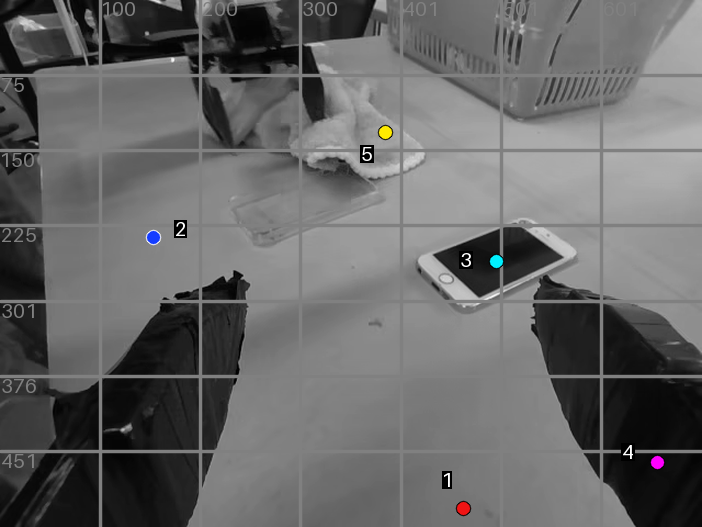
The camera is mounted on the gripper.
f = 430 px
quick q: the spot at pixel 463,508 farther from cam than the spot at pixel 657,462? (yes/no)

Yes

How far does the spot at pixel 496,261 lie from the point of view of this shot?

0.297 m

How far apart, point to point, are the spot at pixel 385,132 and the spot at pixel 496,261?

0.208 m

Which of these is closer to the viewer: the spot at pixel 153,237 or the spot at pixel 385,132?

The spot at pixel 153,237

